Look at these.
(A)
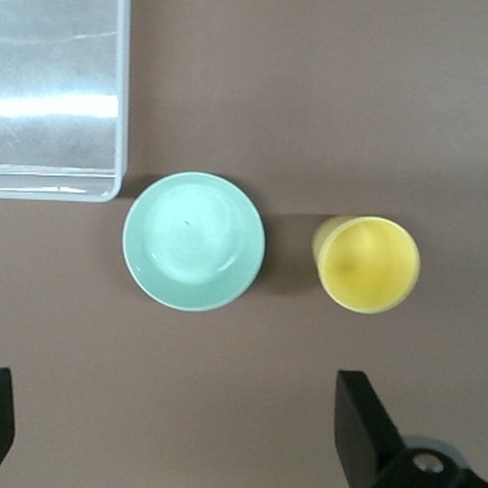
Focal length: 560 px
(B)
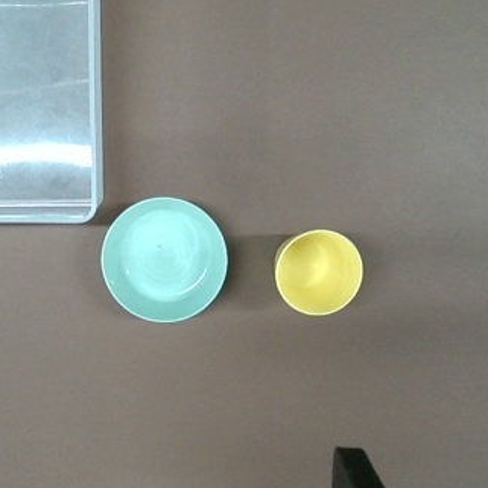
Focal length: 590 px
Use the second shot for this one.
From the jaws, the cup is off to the right as seen in the photo.
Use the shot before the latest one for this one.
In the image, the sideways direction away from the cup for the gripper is left.
